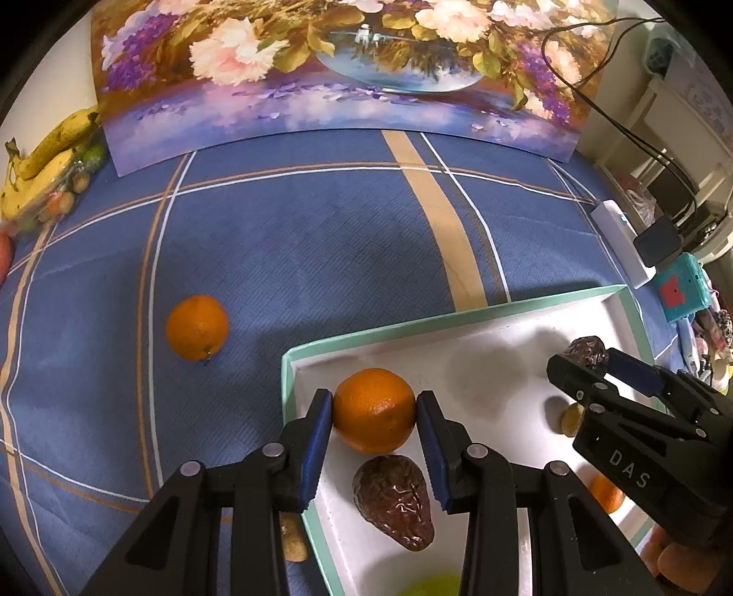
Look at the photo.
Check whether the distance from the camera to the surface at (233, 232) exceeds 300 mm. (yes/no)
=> No
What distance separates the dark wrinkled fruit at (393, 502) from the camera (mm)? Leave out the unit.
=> 100
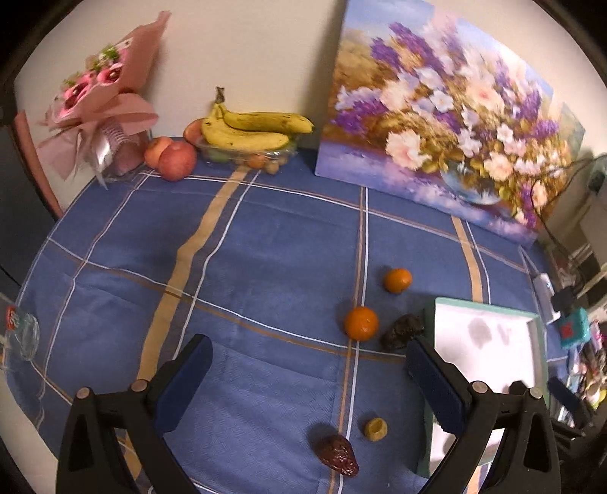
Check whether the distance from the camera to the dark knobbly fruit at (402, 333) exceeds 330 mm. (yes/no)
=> No
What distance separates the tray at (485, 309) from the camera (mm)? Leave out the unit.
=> 272
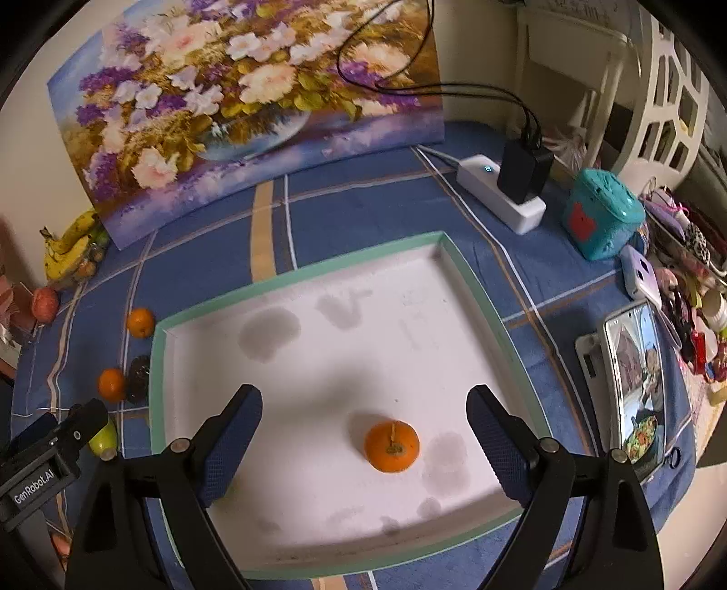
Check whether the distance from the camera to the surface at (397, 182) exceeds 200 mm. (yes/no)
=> Yes
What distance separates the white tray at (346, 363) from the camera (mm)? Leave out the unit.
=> 213
